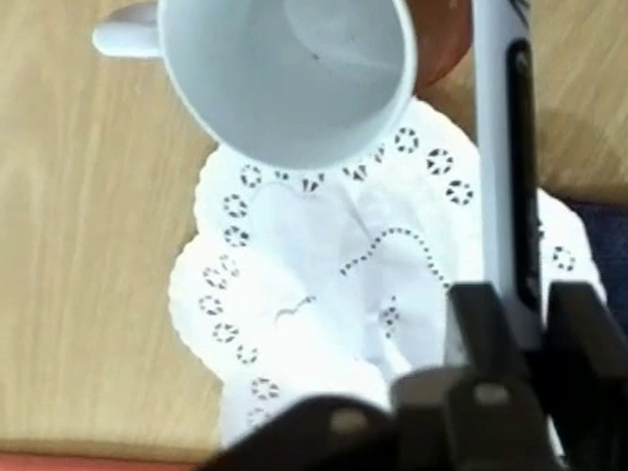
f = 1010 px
dist the spot at pixel <511, 247> to the marker at <501, 140>? Tell me briefly. I'd say 0.018 m.
dist the spot at pixel <98, 133> to the spot at pixel <409, 304>? Tell me briefly. I'd say 0.176 m.
dist the spot at pixel <82, 36> to the spot at pixel <254, 384>? Tell me briefly. I'd say 0.191 m.
dist the spot at pixel <77, 379> to the spot at pixel <138, 428>? Tell me briefly. I'd say 0.045 m.
Give me the range from the camera to the marker at <501, 140>. Tell me briefly. About 0.167 m from the camera.
Which one is more distant from the lens: the spot at pixel <82, 36> or the spot at pixel <77, 379>? Tell me briefly. The more distant is the spot at pixel <77, 379>.
